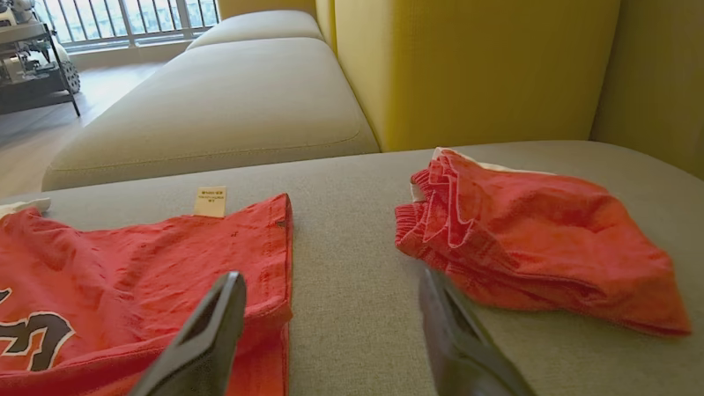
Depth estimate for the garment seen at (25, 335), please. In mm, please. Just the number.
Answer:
255
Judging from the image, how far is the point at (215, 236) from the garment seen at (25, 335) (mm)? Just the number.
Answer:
144
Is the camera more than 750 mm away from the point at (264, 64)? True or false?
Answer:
true
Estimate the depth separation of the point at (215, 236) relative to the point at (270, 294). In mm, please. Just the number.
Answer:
65
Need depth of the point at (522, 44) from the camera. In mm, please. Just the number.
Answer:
630
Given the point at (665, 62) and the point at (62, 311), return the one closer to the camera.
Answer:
point at (62, 311)
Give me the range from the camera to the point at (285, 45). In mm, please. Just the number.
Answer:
1452
